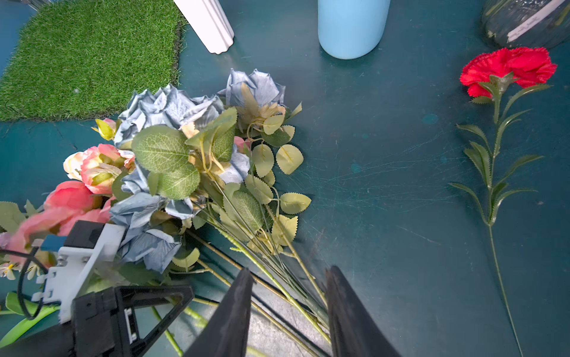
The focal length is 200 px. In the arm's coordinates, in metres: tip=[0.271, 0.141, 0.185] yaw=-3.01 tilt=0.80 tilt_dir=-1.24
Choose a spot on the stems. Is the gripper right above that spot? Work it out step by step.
Stems: pixel (278, 278)
Where the gripper would land: (312, 255)
Gap right in the picture ≈ -0.045 m
Gap up in the picture ≈ -0.026 m
Picture right, in the arm's axes = (cos(yaw), sin(yaw)) = (cos(-3.01), sin(-3.01)) = (-0.991, -0.131)
Picture up, in the arm's axes = (-sin(yaw), cos(yaw)) = (0.131, -0.991)
Move = gap right · picture right + gap up · picture up = -0.045 · (-0.991, -0.131) + (-0.026) · (0.131, -0.991) = (0.041, 0.032) m
Target = tip + move = (0.271, 0.141) + (0.041, 0.032) = (0.312, 0.173) m
Length of the move = √(0.041² + 0.032²) = 0.052 m
Lined up (within 0.02 m)? 0.052 ≥ 0.02, so no
